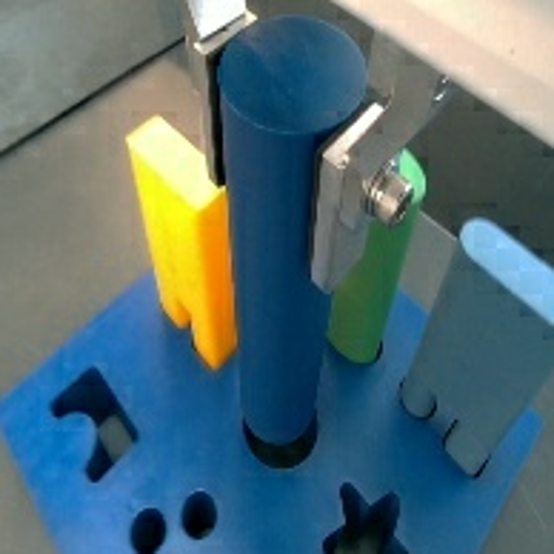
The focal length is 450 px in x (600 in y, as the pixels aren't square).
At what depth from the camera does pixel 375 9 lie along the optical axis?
80mm

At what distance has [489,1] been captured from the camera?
0.067 metres

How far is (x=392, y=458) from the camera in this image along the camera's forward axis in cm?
24.4

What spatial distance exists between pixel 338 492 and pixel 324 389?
0.152ft

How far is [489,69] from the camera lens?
0.070 meters

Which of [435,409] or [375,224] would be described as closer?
[375,224]

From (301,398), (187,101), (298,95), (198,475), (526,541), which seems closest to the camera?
(298,95)

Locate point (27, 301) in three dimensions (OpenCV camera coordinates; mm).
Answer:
(-200, 15, 346)

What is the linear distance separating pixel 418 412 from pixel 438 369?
0.115ft

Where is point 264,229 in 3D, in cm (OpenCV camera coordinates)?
(-0.4, -1.0, 13.2)

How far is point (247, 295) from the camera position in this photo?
156 millimetres

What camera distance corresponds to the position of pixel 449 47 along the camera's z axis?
7.3 cm

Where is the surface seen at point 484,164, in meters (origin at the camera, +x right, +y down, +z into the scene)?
(0.165, -0.067, 0.362)

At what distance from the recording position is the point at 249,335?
0.171 metres

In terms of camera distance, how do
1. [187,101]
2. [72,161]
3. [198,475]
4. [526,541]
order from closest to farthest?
[198,475] → [526,541] → [72,161] → [187,101]

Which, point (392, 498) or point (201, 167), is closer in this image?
point (201, 167)

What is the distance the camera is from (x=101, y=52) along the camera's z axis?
48.3 centimetres

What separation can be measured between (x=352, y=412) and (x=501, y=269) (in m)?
0.109

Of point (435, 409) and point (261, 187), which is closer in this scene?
point (261, 187)

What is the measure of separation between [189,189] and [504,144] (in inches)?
10.42

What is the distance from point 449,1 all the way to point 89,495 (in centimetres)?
23.4

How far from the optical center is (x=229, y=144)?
0.122 m

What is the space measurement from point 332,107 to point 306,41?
0.021 meters
